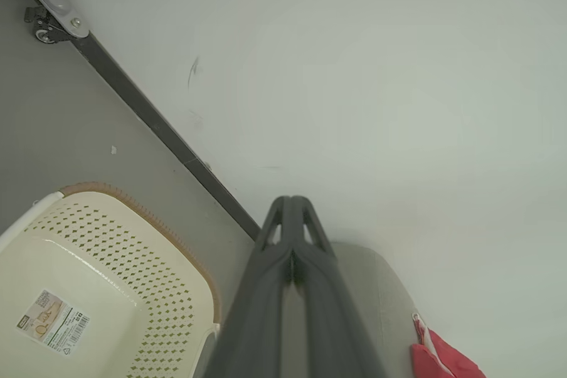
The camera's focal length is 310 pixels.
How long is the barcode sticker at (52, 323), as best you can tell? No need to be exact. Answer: 8 centimetres
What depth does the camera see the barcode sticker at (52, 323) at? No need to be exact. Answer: 38 centimetres
